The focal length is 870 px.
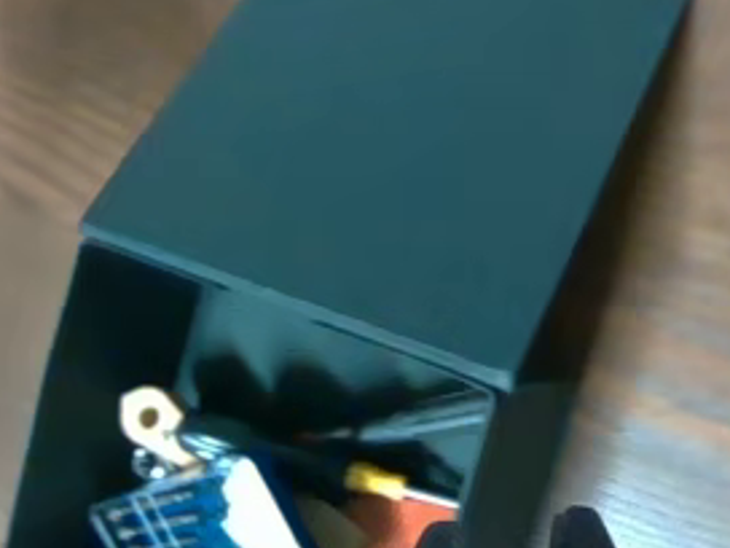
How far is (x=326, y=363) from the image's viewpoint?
0.398 meters

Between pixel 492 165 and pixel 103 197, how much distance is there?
6.50 inches

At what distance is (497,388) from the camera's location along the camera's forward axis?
27.3cm

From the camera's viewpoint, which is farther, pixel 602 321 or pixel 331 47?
pixel 331 47

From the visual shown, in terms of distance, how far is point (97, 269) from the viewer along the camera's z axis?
1.255ft

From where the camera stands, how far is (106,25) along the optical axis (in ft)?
1.608

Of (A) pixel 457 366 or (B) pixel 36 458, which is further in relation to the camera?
(B) pixel 36 458

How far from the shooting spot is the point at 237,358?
0.425 metres

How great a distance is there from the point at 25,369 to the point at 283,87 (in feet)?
0.789

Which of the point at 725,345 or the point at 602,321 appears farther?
the point at 602,321

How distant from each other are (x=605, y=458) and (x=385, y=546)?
0.096 m

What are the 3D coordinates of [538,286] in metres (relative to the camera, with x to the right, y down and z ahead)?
(0.057, 0.004, 0.279)

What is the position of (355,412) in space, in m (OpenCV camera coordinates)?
(-0.003, 0.061, 0.388)

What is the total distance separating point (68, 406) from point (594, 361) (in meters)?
0.225

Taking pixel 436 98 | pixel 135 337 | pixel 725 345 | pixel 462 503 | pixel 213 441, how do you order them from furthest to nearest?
pixel 135 337 → pixel 213 441 → pixel 436 98 → pixel 725 345 → pixel 462 503

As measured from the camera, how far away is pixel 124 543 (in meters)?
0.398

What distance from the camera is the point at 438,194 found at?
0.312 m

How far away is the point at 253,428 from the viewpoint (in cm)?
41.7

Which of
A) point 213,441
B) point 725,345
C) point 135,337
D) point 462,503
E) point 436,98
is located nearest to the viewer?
point 462,503

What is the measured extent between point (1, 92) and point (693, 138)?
39.8cm

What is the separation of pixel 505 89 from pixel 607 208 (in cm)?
6.2

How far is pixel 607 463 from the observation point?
333 millimetres

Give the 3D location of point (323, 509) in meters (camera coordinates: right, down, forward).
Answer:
(-0.016, 0.096, 0.360)
